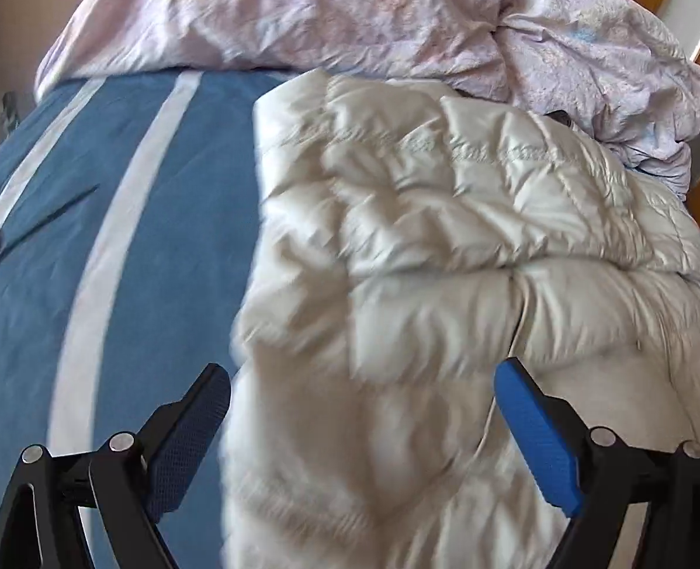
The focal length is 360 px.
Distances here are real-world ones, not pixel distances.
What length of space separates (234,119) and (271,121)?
96 millimetres

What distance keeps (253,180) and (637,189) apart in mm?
409

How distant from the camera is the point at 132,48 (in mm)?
292

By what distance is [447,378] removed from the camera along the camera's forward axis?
0.526 ft

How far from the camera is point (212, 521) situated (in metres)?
0.125

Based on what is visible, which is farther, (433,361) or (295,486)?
(433,361)

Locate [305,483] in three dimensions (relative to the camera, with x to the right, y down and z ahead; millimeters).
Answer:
(-16, 72, 115)

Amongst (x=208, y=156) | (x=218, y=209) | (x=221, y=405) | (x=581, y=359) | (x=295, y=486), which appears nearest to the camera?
(x=221, y=405)

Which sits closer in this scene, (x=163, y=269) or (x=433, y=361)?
(x=433, y=361)

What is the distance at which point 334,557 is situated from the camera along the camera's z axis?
100mm

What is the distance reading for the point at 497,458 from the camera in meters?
0.139

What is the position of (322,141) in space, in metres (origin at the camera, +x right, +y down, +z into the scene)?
(-0.018, -0.091, 0.215)

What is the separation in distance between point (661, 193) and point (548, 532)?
1.405 ft

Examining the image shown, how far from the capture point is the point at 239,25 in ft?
0.970

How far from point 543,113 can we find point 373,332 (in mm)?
450

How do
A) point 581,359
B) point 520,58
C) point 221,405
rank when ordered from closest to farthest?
point 221,405 < point 581,359 < point 520,58

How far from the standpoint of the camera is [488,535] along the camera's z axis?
11.2 centimetres

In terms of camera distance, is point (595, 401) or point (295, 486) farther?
point (595, 401)

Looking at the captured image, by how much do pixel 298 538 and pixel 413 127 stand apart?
9.62 inches

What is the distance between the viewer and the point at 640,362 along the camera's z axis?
0.171m

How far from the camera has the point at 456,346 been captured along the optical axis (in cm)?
16.6

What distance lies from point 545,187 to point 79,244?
32.2 cm

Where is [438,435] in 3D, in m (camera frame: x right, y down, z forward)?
(0.038, 0.066, 0.143)
